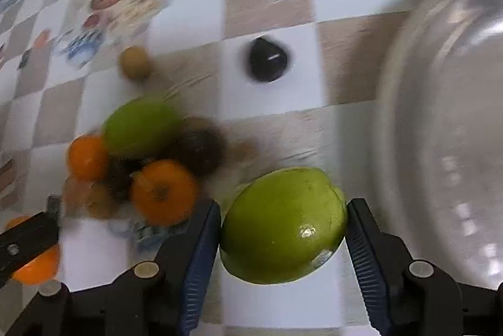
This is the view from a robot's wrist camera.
As the camera sees it, how much left or right, up or down, and forward or back does the dark fig-like fruit near (267, 59) need to travel to get to the green apple near (283, 225)? Use cm.
0.8 cm right, 6.9 cm down, 9.2 cm back.
Is a gripper opening of 4 cm wide enough to fit around the dark fig-like fruit near (267, 59)? Answer yes or no.
Yes.
